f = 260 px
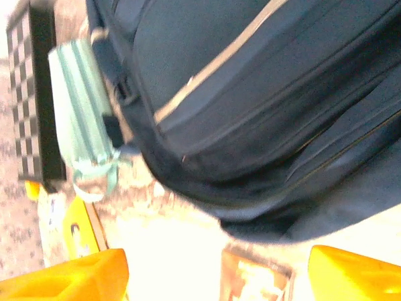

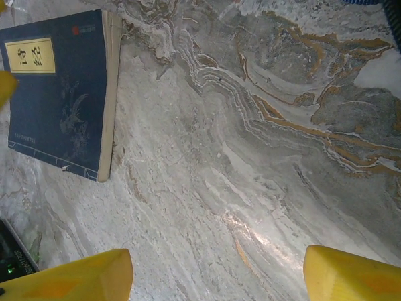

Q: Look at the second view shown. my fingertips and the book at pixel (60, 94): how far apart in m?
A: Around 0.224 m
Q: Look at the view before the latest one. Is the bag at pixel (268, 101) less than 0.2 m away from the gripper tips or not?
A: Yes
